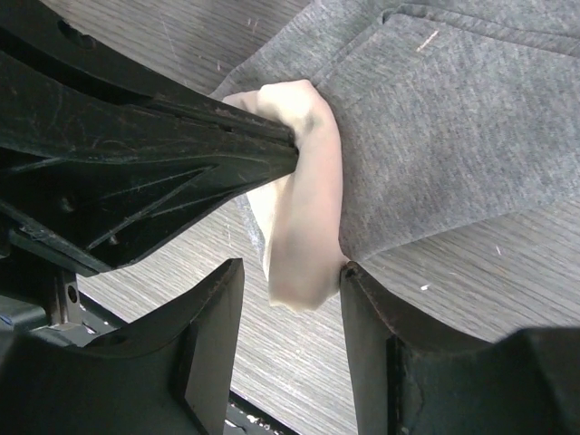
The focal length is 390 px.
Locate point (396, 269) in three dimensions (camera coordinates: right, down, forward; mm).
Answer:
(46, 22, 167)

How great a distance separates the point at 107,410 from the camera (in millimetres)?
51

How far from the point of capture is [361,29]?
137 mm

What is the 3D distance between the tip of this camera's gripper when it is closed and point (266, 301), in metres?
0.06

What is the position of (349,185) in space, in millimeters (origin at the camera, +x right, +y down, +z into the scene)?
(23, -12, 149)

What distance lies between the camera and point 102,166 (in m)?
0.11

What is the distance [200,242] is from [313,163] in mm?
88

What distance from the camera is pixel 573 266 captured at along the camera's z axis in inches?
5.47

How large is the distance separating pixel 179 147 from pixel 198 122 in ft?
0.05

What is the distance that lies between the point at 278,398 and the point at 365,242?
0.12m

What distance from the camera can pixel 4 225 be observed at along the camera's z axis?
0.09 m

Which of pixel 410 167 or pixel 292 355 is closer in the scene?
pixel 410 167

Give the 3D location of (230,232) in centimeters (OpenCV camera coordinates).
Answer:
(-2.9, 0.7, 19.4)

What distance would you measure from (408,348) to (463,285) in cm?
10.6

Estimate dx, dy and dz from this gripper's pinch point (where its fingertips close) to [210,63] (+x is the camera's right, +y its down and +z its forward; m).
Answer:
(-0.033, -0.084, 0.016)

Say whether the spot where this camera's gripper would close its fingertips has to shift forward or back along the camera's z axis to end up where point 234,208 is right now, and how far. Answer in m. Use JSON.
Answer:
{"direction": "forward", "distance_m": 0.039}

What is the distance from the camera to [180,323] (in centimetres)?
8.6

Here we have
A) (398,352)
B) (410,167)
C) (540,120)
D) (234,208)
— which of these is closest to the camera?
(398,352)

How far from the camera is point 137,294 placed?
238 millimetres

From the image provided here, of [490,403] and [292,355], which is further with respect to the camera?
[292,355]

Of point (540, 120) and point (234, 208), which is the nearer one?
point (540, 120)

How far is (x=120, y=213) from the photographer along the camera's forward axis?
0.12 m

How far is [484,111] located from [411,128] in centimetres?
2.3

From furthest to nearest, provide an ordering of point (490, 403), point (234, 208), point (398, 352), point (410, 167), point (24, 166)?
point (234, 208) → point (410, 167) → point (24, 166) → point (398, 352) → point (490, 403)

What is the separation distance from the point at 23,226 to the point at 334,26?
11.5 centimetres

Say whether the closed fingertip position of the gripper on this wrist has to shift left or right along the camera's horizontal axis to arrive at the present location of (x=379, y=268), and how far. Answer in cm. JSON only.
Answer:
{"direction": "right", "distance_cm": 3.9}

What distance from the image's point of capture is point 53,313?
12.0 cm
